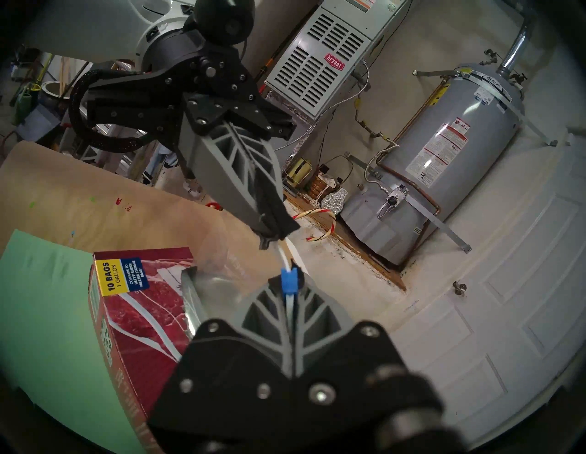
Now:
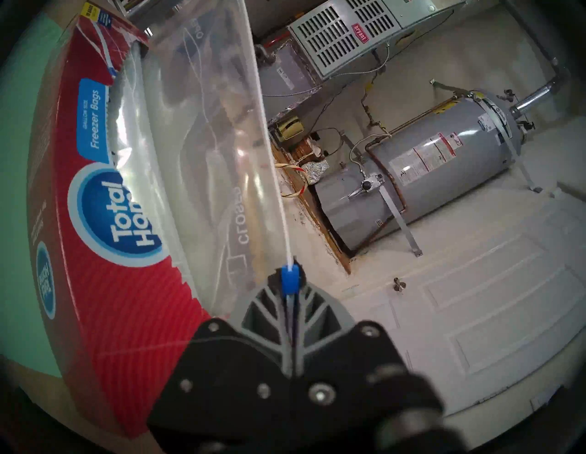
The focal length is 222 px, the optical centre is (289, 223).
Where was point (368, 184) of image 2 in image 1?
[394, 199]
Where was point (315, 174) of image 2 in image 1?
[336, 204]
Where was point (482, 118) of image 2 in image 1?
[478, 93]
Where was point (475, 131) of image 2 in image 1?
[476, 106]
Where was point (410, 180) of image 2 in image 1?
[433, 180]
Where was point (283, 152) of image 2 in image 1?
[301, 196]
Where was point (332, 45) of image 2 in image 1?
[312, 84]
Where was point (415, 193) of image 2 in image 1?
[441, 190]
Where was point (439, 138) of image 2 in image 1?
[444, 129]
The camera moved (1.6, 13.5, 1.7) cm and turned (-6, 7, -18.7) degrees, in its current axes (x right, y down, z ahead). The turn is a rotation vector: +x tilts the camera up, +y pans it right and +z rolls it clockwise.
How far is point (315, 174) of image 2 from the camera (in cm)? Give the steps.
Match in image 1: (336, 204)
Lens distortion: small
Without the rotation = (336, 204) rotated by (6, -7, 18.7) degrees = (316, 193)
Shift in y = 193 - 174 = 19 px
Pixels from centre = 193 - 223 = -30 px
Depth = (focal length · move down - pixels from centre · move ahead) / shift = (222 · 13.5 - (-30) · 1.7) / 19 = (2997 - (-51)) / 19 = 3048 / 19 = 160.4 cm
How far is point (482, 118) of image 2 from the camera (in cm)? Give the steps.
Match in image 1: (478, 93)
Lens distortion: too large to triangulate
Estimated depth ≈ 118.1 cm
